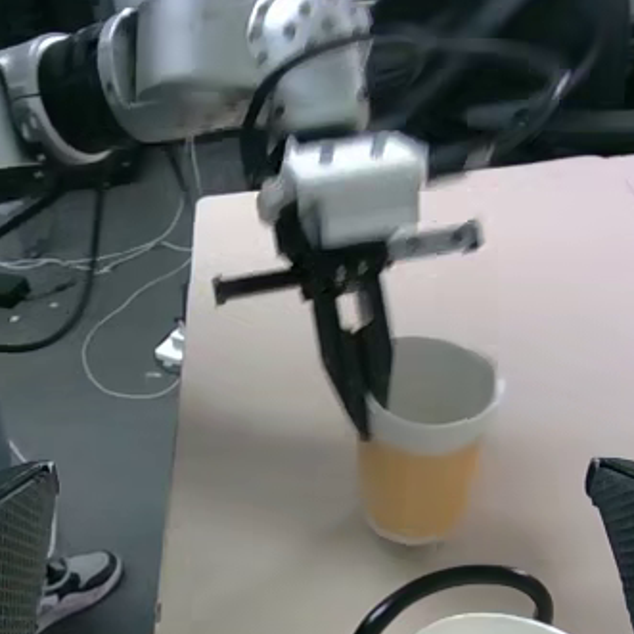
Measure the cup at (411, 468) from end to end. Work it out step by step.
Real span ≈ 10.2 cm
Edges: (387, 539), (454, 343)
Span in the image = √((454 - 387)² + (539 - 343)²) = 207 px
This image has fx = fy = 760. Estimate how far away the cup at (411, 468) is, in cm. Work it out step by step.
Distance from the camera = focal length × real span / span in the image = 760 × 10.2 / 207 = 37.4 cm
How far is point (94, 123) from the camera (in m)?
0.385
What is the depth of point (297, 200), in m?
0.311
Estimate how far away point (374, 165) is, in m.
0.297
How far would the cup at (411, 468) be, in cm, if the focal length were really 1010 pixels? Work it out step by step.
Distance from the camera = focal length × real span / span in the image = 1010 × 10.2 / 207 = 49.8 cm
